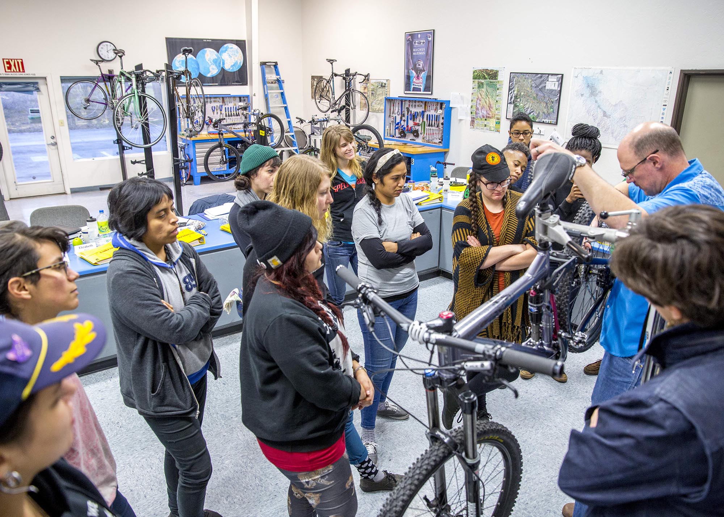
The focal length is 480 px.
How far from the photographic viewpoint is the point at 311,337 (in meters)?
1.40

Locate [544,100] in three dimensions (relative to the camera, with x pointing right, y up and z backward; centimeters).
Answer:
(231, 199, -608)

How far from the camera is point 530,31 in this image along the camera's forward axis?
6086 mm

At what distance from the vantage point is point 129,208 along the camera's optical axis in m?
1.73

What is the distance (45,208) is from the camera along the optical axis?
12.2ft

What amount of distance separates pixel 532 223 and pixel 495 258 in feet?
1.00

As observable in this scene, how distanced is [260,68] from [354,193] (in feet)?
25.6

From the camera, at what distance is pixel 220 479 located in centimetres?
241

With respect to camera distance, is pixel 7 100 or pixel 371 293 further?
pixel 7 100

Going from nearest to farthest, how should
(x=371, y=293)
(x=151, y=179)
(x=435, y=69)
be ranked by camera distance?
(x=371, y=293), (x=151, y=179), (x=435, y=69)

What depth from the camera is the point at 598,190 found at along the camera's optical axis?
165cm

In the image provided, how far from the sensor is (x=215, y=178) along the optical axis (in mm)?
9125

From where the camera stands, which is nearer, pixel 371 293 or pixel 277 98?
pixel 371 293

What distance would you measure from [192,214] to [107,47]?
6.01 metres

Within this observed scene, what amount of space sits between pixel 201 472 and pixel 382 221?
1.44 meters

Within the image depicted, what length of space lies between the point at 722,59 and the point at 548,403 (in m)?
3.74

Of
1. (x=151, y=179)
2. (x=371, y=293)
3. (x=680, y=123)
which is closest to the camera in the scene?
(x=371, y=293)

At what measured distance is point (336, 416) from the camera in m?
1.52

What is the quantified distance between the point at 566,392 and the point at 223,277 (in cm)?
255

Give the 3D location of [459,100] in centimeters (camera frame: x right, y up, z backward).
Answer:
(147, 240, -729)

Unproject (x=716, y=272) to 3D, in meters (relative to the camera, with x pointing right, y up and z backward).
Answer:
(0.61, -0.02, -0.83)

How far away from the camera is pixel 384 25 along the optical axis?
8.46 metres

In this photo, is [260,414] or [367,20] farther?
[367,20]
